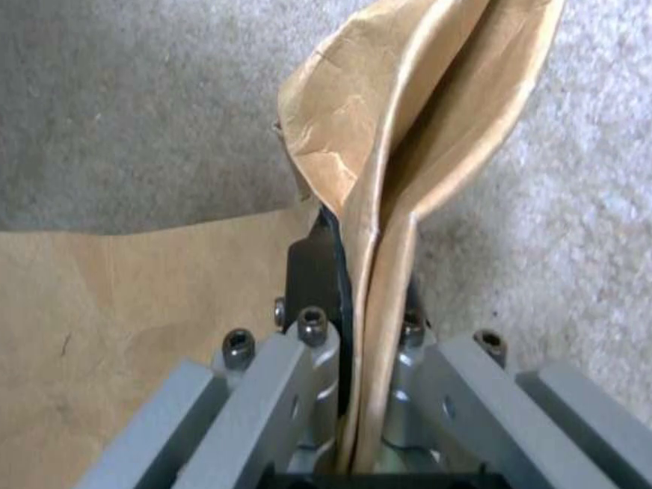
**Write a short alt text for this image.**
Close-up of a metal gripper holding folded brown paper over a mottled grey surface.

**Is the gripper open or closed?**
It is closed on the folded brown material between its fingers.

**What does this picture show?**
A gripper with grey metal fingers and black tips is pinching crumpled brown paper above a speckled grey, carpet-like surface.

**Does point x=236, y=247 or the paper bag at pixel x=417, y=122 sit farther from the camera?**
Point x=236, y=247.

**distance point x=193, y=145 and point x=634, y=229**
Around 21.0 centimetres.

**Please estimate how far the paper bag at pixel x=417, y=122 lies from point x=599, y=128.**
Around 11.5 centimetres.

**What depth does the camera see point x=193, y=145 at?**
Around 19.6 centimetres.

